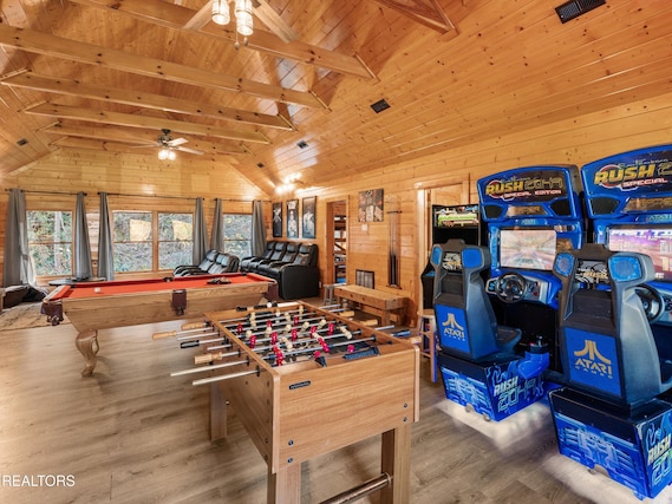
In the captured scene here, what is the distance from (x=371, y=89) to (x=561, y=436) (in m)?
3.55

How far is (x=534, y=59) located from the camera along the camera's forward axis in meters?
2.77

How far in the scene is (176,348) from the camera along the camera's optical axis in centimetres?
423

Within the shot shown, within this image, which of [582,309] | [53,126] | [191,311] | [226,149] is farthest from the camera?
[226,149]

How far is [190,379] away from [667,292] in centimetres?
365

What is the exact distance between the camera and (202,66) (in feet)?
15.3

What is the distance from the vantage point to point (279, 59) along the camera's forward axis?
159 inches

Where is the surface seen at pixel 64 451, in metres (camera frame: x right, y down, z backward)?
(-1.68, 1.24, -2.28)

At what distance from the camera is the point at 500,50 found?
281cm

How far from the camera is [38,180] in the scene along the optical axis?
7348mm

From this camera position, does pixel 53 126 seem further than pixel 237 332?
Yes

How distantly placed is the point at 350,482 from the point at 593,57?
3.27m

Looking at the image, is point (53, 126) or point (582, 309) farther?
point (53, 126)

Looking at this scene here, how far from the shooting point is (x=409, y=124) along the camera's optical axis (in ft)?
14.0

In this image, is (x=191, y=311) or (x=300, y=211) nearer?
(x=191, y=311)

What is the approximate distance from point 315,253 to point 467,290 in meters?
5.05

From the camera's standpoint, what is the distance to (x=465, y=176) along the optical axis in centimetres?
411

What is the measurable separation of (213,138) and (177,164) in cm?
162

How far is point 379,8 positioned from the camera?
2968mm

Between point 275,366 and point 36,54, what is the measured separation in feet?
14.7

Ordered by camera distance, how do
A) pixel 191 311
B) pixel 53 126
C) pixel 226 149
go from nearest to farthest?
pixel 191 311 → pixel 53 126 → pixel 226 149

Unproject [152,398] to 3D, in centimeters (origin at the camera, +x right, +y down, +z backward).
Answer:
(-150, 120, -300)

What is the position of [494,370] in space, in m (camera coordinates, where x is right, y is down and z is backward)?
(1.10, 0.82, -2.46)
